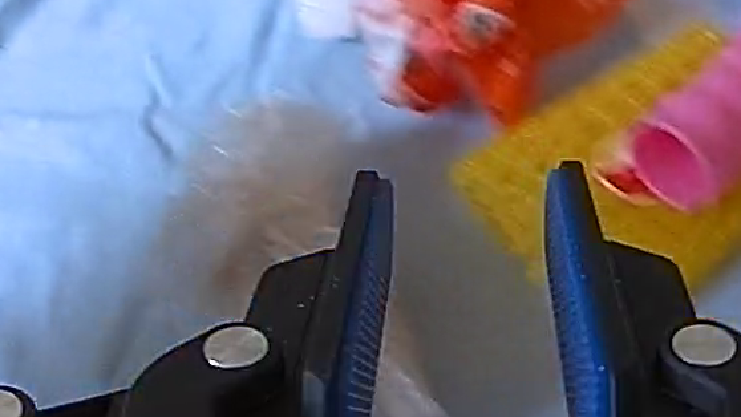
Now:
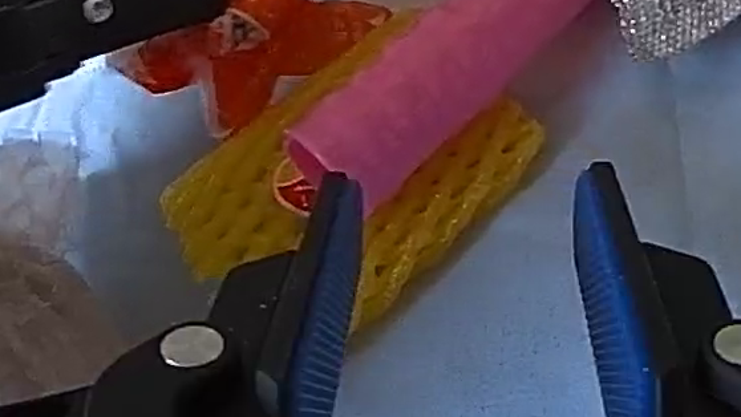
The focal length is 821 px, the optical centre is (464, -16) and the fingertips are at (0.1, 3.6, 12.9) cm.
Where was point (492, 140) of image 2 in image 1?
out of view
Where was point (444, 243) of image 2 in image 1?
out of view
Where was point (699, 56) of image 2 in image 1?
out of view
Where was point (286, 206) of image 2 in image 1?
[612, 190]
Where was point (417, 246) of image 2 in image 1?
[732, 230]
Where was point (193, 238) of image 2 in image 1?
[504, 213]
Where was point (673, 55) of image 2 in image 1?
out of view
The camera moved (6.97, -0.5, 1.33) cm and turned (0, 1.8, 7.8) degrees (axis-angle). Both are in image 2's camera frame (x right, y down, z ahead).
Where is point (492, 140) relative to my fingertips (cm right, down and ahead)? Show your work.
In image 1: out of view, so can't triangulate
Estimated depth ≈ 16.7 cm
Right of the camera = (x - centre x) * depth / focal length = (492 - 464) * 16.7 / 821 = 0.6 cm
Down from the camera = (y - centre y) * depth / focal length = (140 - (-16)) * 16.7 / 821 = 3.2 cm
Offset = (right, down, depth) - fingertips = (0.6, 3.2, 16.7) - (0.1, 3.6, 12.9) = (0.5, -0.4, 3.8) cm
If I closed now, would that point be between the fingertips? no
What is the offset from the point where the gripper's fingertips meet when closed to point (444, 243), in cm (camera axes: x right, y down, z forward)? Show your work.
In image 1: out of view, so can't triangulate
Estimated depth ≈ 15.8 cm
Right of the camera ≈ -0.4 cm
Down from the camera ≈ 5.2 cm
Offset = (right, down, depth) - fingertips = (-0.4, 5.2, 15.8) - (0.1, 3.6, 12.9) = (-0.5, 1.6, 2.9) cm
If I closed now, would that point be between the fingertips? no
